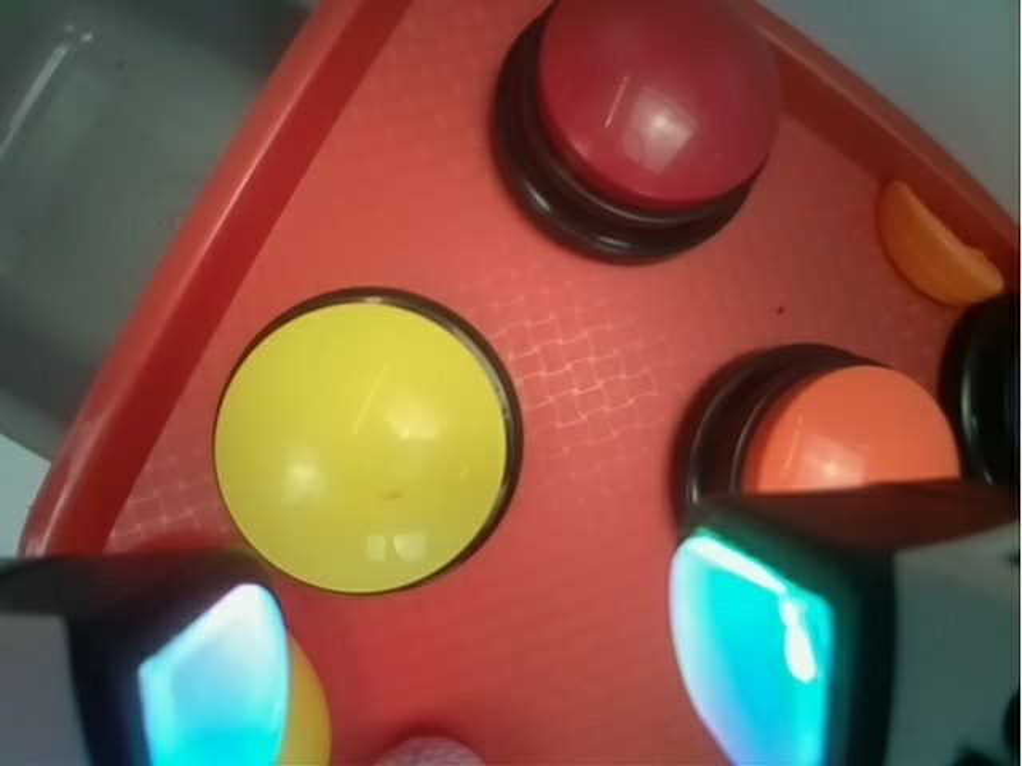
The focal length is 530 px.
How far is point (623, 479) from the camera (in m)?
0.167
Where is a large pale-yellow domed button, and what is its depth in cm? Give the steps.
Location: (368, 447)
Edges: (214, 443), (519, 443)
Size in pixels = 519 - 214 = 305 px
True size ≈ 7.6 cm
Distance = focal length · true size / size in pixels = 530 · 7.6 / 305 = 13.2 cm
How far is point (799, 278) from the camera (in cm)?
17.6
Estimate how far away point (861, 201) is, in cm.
18.0
